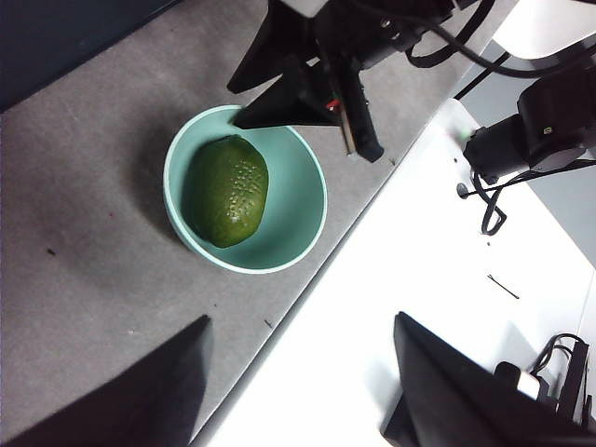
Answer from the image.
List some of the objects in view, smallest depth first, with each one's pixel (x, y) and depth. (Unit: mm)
- green avocado: [228, 180]; 284 mm
- mint green bowl: [293, 221]; 328 mm

